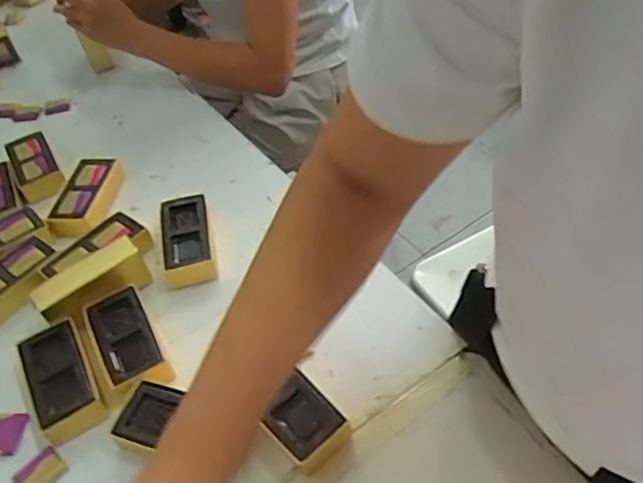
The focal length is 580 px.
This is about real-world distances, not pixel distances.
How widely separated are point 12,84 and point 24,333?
583 mm

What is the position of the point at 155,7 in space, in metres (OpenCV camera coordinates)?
(-0.342, -0.482, 1.189)

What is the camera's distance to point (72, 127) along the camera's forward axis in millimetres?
902

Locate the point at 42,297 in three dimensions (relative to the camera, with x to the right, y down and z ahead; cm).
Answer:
(-28.1, 5.6, 58.0)

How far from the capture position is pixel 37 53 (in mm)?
1067

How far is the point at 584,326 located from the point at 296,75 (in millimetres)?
870

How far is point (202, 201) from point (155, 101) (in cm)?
31.7

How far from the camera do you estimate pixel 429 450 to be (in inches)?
19.39

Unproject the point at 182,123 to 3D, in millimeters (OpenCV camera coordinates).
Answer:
(-207, -175, 859)

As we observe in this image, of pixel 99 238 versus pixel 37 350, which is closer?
pixel 37 350

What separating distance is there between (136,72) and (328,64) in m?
0.345

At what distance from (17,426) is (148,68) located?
0.652 m

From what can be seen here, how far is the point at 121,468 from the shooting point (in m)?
0.506

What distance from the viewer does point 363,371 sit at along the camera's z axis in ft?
1.798

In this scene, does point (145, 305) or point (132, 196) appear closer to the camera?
point (145, 305)

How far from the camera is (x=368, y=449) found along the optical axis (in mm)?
499

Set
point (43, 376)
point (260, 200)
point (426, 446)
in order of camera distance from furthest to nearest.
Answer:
point (260, 200) > point (43, 376) > point (426, 446)

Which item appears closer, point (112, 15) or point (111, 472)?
point (111, 472)

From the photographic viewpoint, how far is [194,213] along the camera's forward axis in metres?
0.686

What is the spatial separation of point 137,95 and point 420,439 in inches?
28.42

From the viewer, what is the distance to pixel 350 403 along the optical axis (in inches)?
20.79

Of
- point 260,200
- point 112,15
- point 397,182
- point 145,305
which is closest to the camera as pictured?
point 397,182

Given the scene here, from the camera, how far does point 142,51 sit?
0.888 meters
